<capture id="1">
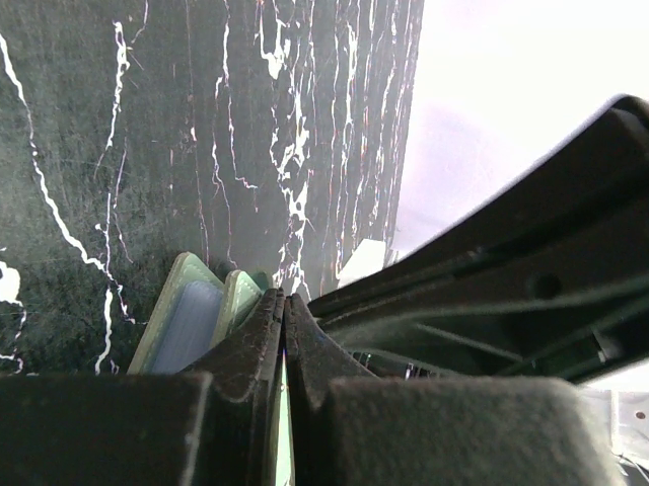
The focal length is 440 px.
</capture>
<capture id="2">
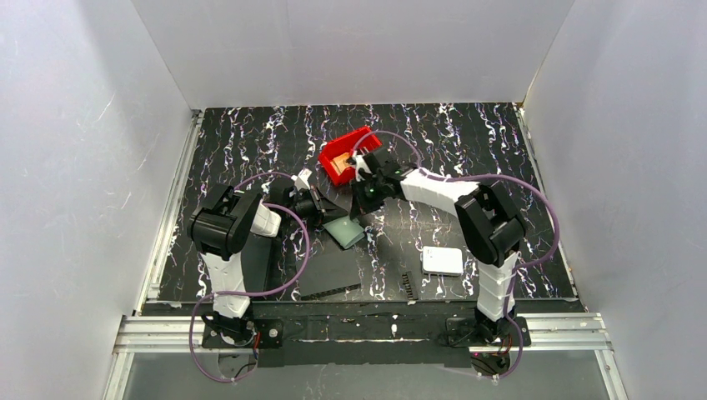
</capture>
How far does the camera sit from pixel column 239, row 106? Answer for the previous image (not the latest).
about 0.155 m
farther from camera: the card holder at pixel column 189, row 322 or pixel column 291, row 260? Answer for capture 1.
pixel column 291, row 260
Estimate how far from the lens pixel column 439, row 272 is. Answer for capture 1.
about 0.154 m
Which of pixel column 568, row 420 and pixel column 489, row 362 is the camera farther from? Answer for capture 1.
pixel column 489, row 362
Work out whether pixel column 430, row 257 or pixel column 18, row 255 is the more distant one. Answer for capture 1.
pixel column 430, row 257
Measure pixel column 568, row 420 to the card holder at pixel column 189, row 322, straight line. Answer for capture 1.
about 0.114 m
